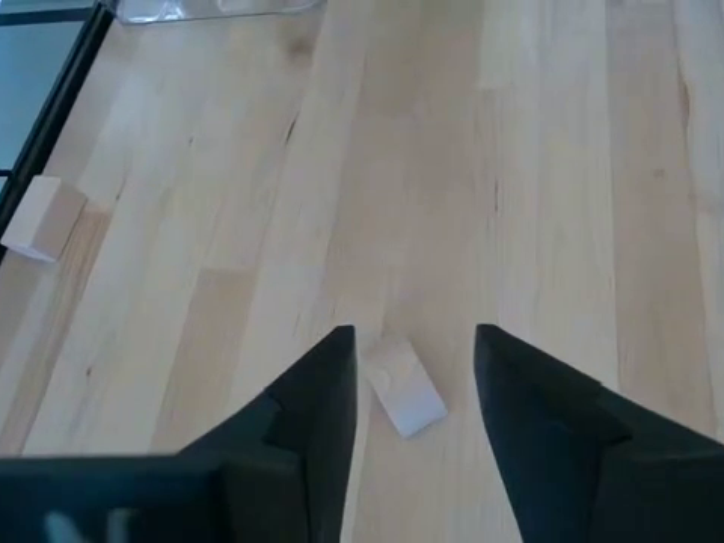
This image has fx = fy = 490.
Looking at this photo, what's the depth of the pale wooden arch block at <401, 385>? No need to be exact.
28 cm.
